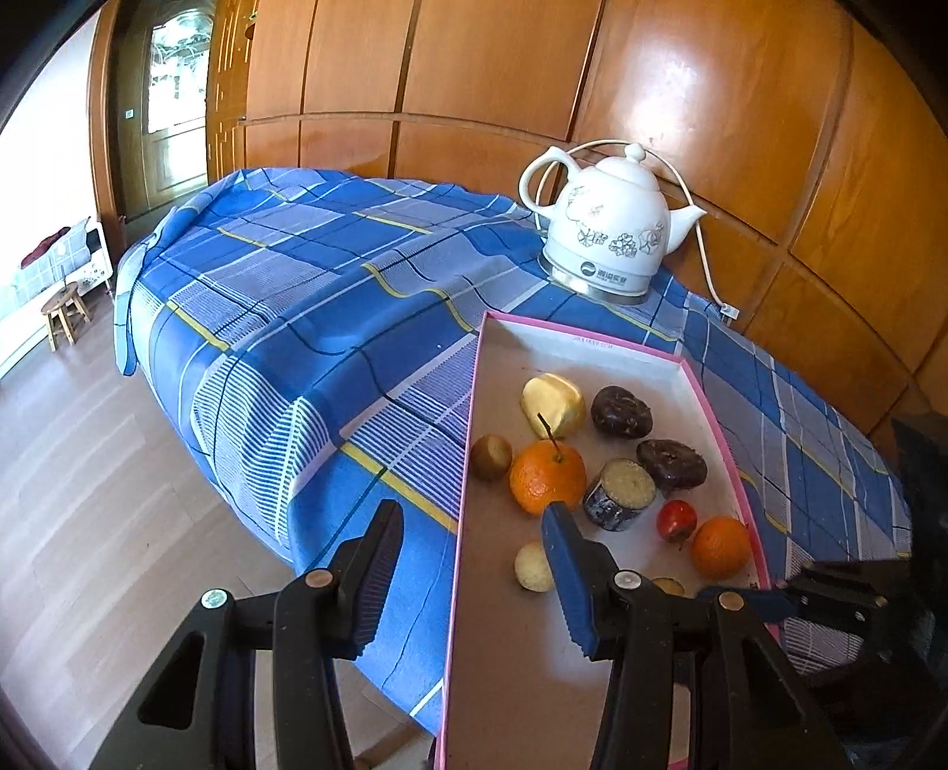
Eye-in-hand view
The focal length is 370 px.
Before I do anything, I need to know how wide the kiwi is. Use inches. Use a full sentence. The estimated width of the kiwi is 0.9 inches.
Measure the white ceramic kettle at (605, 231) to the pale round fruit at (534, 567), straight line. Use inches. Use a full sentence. The direct distance between the white ceramic kettle and the pale round fruit works out to 13.8 inches.
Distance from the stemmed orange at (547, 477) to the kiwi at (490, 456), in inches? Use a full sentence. The segment joining the kiwi and the stemmed orange has a length of 1.3 inches.
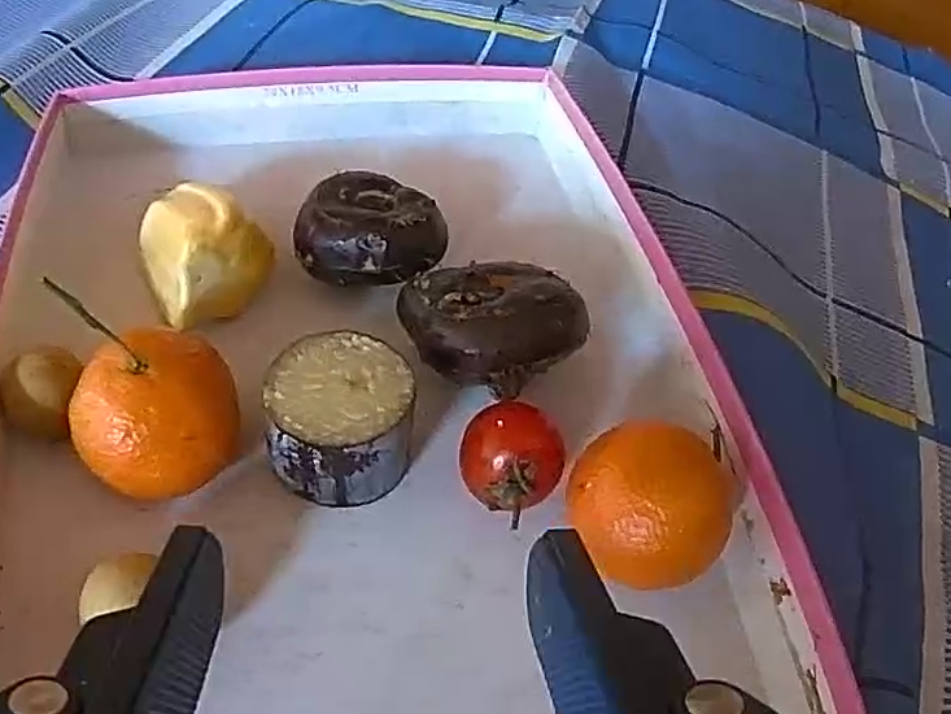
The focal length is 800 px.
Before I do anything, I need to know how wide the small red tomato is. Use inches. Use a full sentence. The estimated width of the small red tomato is 1.0 inches.
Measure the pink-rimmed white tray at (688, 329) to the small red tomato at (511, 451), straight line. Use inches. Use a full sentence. The direct distance between the pink-rimmed white tray and the small red tomato works out to 2.5 inches.
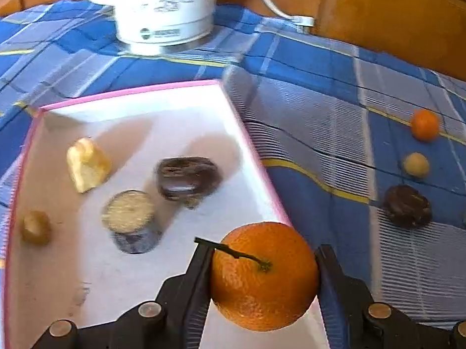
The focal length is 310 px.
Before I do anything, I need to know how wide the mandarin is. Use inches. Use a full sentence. The estimated width of the mandarin is 1.4 inches.
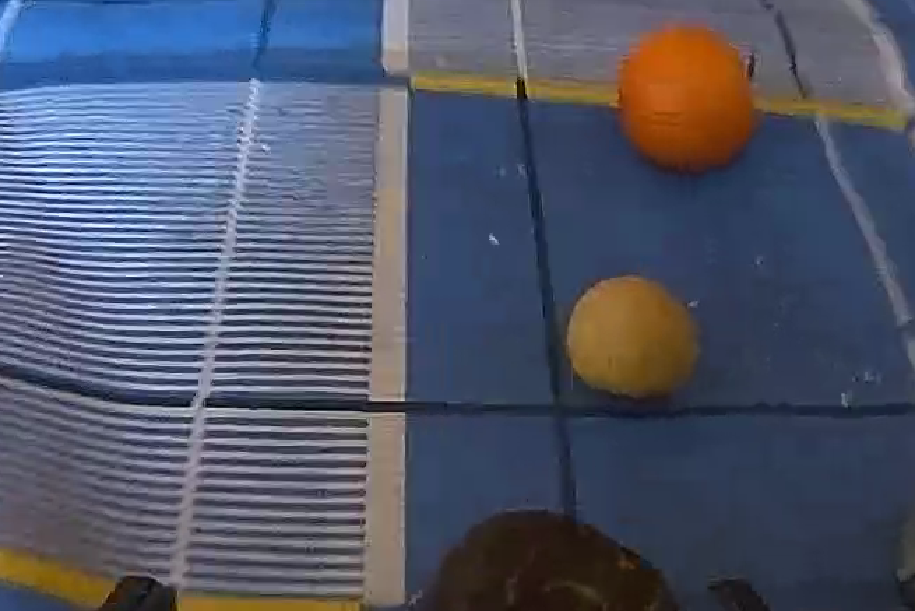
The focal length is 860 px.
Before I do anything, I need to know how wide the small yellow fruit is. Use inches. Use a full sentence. The estimated width of the small yellow fruit is 1.1 inches.
